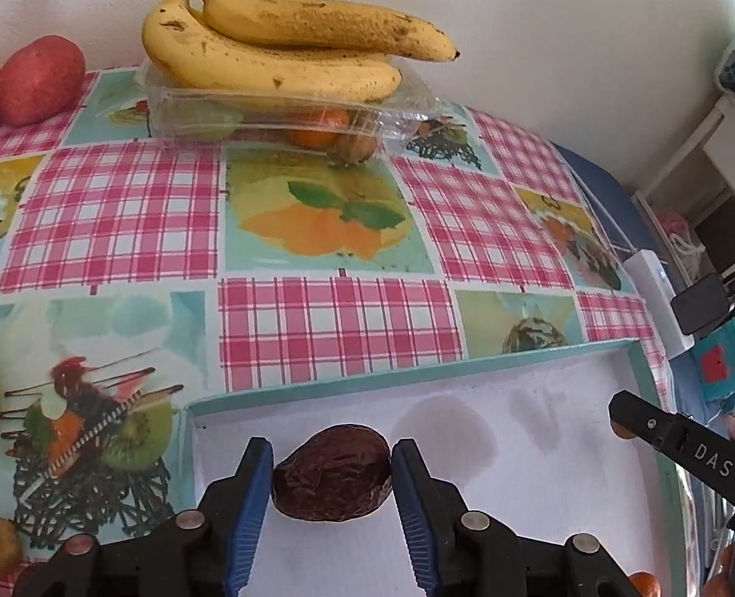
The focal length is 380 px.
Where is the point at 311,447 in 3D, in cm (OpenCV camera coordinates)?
(-1.7, 4.6, 11.0)

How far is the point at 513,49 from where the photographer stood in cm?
32.2

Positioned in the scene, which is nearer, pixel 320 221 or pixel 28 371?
pixel 28 371

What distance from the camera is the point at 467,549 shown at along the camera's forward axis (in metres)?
0.065

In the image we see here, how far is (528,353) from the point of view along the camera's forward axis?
174 millimetres

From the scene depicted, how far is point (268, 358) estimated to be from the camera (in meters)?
0.158

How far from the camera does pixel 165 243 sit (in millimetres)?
165

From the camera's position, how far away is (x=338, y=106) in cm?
19.2

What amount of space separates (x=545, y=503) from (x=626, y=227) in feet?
1.258

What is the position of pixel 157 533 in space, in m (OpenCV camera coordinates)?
(-0.043, 0.048, 0.059)

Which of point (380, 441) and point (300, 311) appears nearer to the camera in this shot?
point (380, 441)

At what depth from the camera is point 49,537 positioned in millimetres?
86

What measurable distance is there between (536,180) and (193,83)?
317mm

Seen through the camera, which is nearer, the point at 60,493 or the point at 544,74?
the point at 60,493

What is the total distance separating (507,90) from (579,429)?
0.358 m

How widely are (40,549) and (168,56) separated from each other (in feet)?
0.783

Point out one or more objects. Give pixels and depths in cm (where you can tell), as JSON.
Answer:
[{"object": "clear plastic box", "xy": [284, 119]}, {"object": "dark brown wrinkled fruit", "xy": [332, 482], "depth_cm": 10.5}]

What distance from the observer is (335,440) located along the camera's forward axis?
0.112m
